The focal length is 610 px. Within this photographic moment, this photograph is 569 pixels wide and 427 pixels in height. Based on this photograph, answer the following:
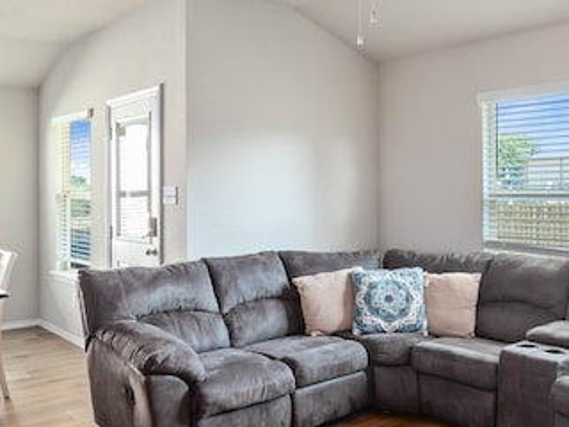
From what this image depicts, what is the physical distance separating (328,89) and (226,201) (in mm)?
1360

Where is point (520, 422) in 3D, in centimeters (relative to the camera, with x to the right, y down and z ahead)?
(125, 110, 325)

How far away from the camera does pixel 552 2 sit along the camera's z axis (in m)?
3.86

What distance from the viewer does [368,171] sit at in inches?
210

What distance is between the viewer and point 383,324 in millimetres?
4039

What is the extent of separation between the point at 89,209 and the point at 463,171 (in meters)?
3.28

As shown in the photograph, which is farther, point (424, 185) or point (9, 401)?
point (424, 185)

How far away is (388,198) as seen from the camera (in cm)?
532

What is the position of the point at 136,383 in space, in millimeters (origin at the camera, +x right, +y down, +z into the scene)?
(-726, 830, 3055)

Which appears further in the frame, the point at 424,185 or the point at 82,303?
the point at 424,185

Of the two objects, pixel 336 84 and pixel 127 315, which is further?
pixel 336 84

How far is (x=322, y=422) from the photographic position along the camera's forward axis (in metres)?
3.58

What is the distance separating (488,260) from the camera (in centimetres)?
424

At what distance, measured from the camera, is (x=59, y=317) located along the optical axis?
19.6 ft

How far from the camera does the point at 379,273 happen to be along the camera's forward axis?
4.23 meters

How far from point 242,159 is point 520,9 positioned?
7.08 ft

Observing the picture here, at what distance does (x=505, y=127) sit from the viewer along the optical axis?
14.7 feet

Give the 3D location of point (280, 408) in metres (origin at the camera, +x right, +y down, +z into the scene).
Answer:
(-0.02, 1.04, 3.34)

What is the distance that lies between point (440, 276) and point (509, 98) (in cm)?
139

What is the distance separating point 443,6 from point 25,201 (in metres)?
4.57

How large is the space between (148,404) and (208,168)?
5.97 ft
